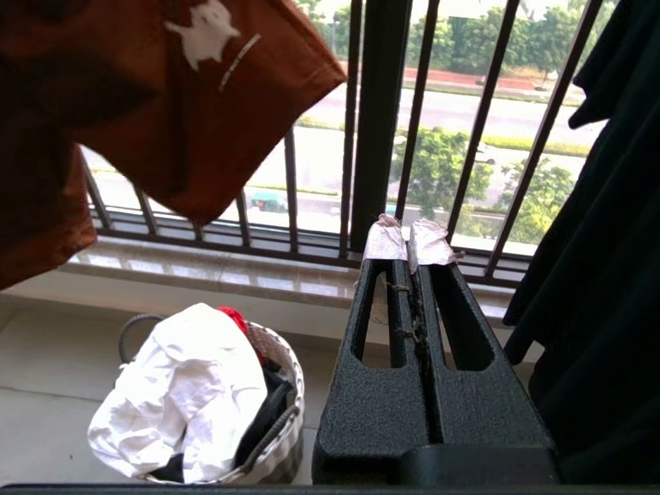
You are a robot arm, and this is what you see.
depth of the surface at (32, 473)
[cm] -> Around 99.8 cm.
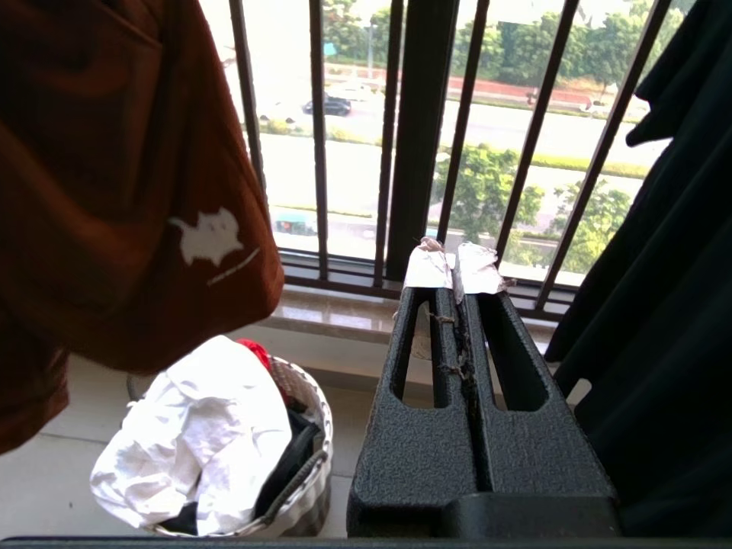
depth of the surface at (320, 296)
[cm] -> Around 103.4 cm.
